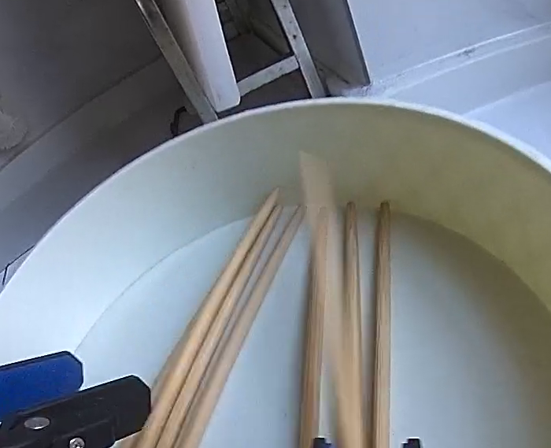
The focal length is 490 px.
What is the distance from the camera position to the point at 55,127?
19.11 inches

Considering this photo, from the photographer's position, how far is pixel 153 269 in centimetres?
26.6

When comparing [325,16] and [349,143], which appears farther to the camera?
[325,16]

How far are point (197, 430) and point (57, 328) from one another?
10.9cm

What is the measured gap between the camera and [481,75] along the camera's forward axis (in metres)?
0.286

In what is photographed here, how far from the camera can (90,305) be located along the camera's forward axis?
25.4 cm

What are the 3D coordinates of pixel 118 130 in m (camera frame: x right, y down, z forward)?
(-0.167, -0.105, 0.492)

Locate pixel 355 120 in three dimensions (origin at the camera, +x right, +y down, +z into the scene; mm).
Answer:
(33, -46, 207)

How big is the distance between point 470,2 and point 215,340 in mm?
246

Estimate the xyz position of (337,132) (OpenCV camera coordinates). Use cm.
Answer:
(2.6, -4.2, 21.5)

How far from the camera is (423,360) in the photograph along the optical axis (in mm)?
170

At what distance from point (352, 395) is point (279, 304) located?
6.1 cm

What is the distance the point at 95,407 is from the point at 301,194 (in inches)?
5.94

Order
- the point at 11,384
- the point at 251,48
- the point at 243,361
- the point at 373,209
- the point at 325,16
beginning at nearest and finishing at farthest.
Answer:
the point at 11,384 → the point at 243,361 → the point at 373,209 → the point at 325,16 → the point at 251,48

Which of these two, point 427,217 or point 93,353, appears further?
point 93,353

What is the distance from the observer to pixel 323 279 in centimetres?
21.0

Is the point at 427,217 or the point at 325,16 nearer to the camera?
the point at 427,217

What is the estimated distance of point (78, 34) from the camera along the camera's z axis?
1.448ft

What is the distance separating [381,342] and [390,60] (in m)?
0.180

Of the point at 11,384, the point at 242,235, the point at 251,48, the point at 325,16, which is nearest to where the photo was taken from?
the point at 11,384

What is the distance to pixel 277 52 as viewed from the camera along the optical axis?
32.8 cm

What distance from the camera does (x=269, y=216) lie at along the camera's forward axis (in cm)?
25.1
